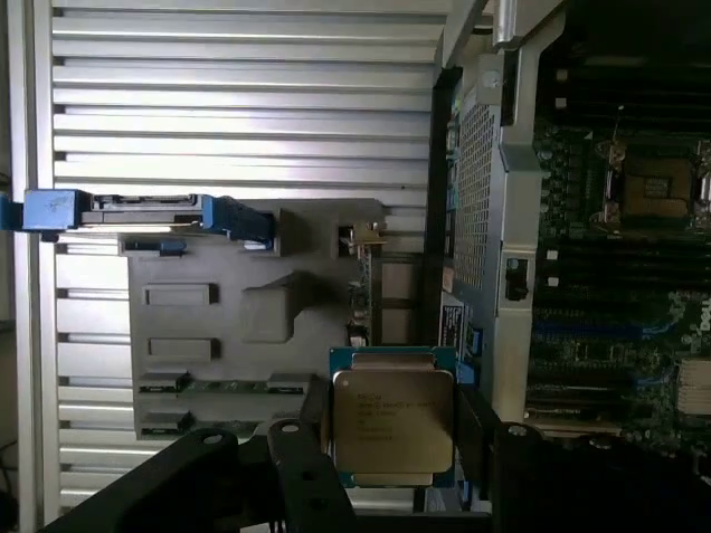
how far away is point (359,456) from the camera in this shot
5.8 in
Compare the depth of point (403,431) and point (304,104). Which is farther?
point (304,104)
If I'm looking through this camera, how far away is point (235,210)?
9.5 in
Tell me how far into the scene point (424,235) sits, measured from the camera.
14.7 in
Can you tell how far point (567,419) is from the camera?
14.1 in
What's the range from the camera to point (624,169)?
13.6 in
